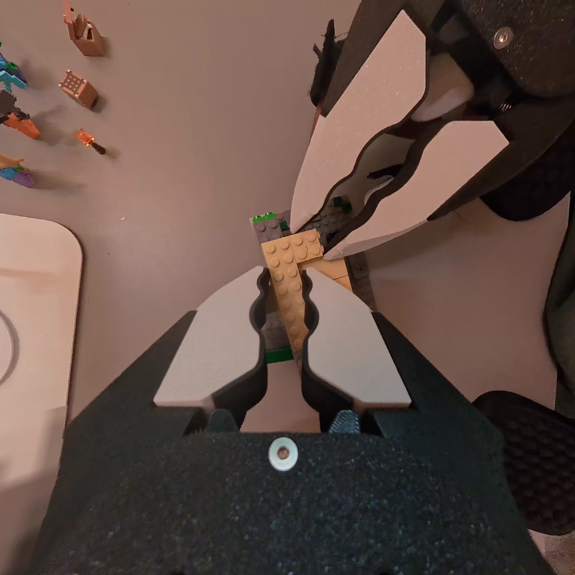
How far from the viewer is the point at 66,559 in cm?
3.6

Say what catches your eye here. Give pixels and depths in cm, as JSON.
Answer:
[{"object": "grey tabletop", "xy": [193, 140], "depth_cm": 21.6}, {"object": "tan studded plastic lego plate", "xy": [287, 289], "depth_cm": 13.6}]

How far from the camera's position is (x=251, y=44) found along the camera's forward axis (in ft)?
0.712

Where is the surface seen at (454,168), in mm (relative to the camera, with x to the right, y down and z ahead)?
(74, -53, 108)

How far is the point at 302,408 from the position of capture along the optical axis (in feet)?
0.796

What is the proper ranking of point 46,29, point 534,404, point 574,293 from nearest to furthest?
1. point 46,29
2. point 574,293
3. point 534,404

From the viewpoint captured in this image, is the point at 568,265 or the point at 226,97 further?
the point at 568,265

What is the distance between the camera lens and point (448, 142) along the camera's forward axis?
0.103 metres

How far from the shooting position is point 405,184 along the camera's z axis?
113 millimetres

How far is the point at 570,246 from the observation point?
25.8 centimetres

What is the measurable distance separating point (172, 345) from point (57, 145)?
24.4 cm

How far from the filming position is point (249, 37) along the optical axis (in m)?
0.216

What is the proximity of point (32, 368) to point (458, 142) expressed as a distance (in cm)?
33.7

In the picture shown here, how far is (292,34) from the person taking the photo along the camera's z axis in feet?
0.723

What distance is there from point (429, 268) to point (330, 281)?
0.187m

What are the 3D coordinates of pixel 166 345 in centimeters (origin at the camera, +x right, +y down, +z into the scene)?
(-3.9, 1.9, 7.8)

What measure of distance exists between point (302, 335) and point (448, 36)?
0.139m

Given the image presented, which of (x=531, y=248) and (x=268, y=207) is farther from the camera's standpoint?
(x=531, y=248)
